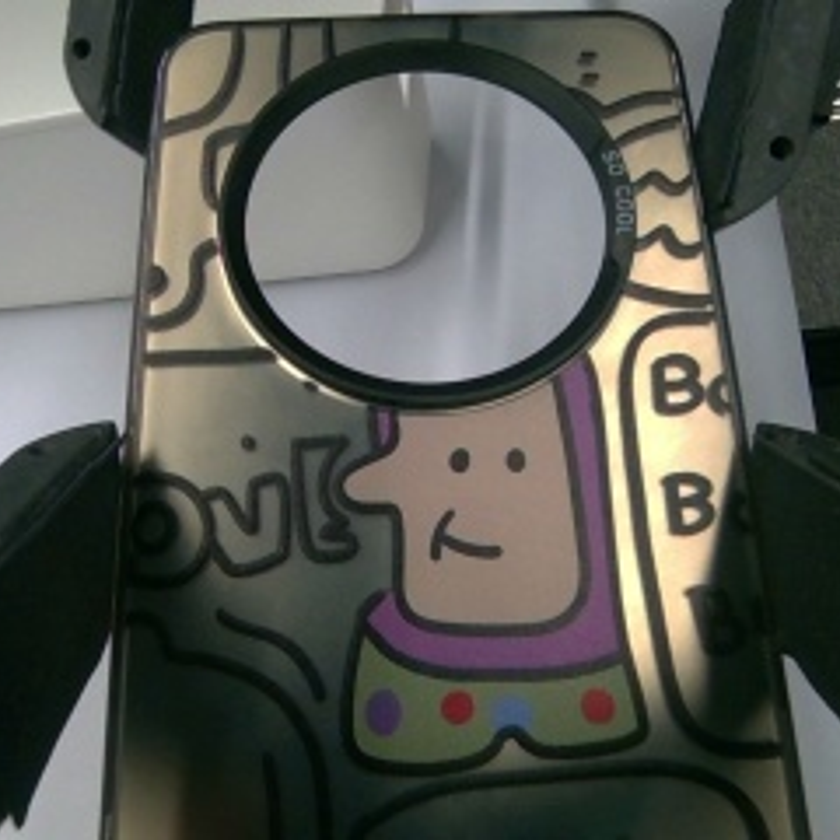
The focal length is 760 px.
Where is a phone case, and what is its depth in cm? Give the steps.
Location: (439, 649)
Edges: (134, 427), (740, 427)
Span in pixels = 740 - 134 = 606 px
Actual span ≈ 7.1 cm
Distance = focal length · actual span / span in pixels = 760 · 7.1 / 606 = 8.9 cm
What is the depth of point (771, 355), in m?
0.229
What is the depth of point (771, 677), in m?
0.079
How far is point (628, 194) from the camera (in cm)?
9.7
